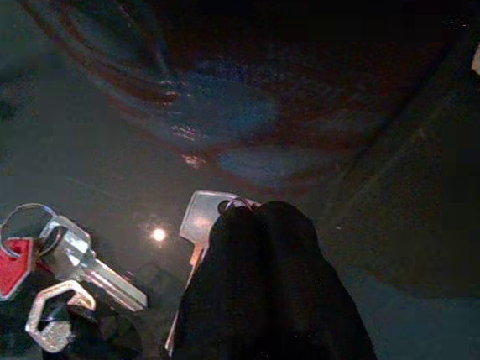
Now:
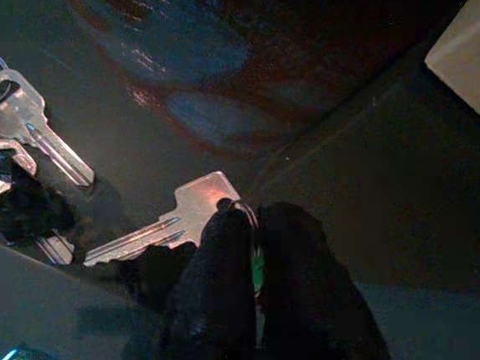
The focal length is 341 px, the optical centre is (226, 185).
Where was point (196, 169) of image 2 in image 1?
hidden
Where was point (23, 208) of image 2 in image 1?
[88, 351]
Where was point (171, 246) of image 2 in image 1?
hidden
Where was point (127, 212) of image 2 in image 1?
hidden
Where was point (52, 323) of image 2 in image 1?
out of view
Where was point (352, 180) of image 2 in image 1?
[422, 231]
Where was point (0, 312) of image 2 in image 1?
out of view
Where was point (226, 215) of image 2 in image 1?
on the gripper
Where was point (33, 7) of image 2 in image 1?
[67, 151]
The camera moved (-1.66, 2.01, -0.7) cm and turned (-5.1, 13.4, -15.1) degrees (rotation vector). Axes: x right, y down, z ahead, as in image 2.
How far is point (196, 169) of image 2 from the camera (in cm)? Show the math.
Same point in image 1: hidden, so can't triangulate
Depth by eye ≈ 12.6 cm
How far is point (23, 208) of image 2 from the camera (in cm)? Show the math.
Same point in image 1: (88, 351)
Lens distortion: small
Without the rotation = (88, 351) rotated by (5.1, -13.4, 15.1) degrees = (-50, 280)
Parallax in x = -50 − 23 = -73 px
Pixels from centre = -50 − 226 = -276 px
Depth = (focal length × move right − pixels from centre × move ahead) / parallax = (341 × (-1.66) − (-276) × (-0.7)) / (-73) = (-566.06 − 193.2) / (-73) = -759.26 / (-73) = 10.4 cm
